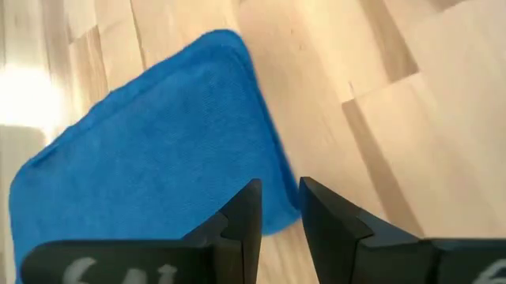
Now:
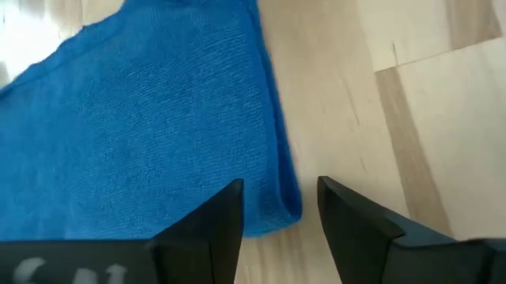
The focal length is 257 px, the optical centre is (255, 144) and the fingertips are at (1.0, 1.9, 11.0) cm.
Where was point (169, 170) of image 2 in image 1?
[199, 194]
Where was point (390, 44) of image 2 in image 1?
[347, 82]
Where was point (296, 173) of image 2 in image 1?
[295, 182]
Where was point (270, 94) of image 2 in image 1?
[268, 128]
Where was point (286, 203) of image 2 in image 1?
[292, 203]
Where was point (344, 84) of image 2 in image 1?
[321, 115]
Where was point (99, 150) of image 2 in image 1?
[137, 188]
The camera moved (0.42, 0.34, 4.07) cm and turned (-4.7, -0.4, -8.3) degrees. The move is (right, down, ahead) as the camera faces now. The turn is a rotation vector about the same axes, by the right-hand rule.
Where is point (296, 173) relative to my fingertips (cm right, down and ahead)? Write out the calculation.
Same point in image 1: (295, 182)
Lens distortion: small
Without the rotation = (295, 182) rotated by (4.7, 0.4, 8.3) degrees = (292, 166)
Shift in y = 166 - 173 = -7 px, too small to triangulate
Depth by eye: about 12.2 cm
Right of the camera = (x - centre x) * depth / focal length = (296 - 255) * 12.2 / 257 = 1.9 cm
Down from the camera = (y - centre y) * depth / focal length = (173 - 144) * 12.2 / 257 = 1.4 cm
Offset = (right, down, depth) - fingertips = (1.9, 1.4, 12.2) - (1.0, 1.9, 11.0) = (0.9, -0.5, 1.2) cm
Between the fingers? maybe
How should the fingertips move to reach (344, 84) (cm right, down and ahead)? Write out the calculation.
Same point in image 1: (321, 115)
Lens distortion: small
Without the rotation = (321, 115) rotated by (4.7, 0.4, 8.3) degrees = (329, 104)
Shift in y = 104 - 84 = 20 px
Pixels from centre = 104 - 144 = -40 px
Depth = (focal length * move down - pixels from centre * move ahead) / shift = (257 * 0.34 - (-40) * 4.07) / 20 = (87.38 - (-162.8)) / 20 = 250.18 / 20 = 12.5 cm
Right of the camera = (x - centre x) * depth / focal length = (344 - 255) * 12.5 / 257 = 4.3 cm
Down from the camera = (y - centre y) * depth / focal length = (84 - 144) * 12.5 / 257 = -2.9 cm
Offset = (right, down, depth) - fingertips = (4.3, -2.9, 12.5) - (1.0, 1.9, 11.0) = (3.3, -4.8, 1.5) cm
Between the fingers? no
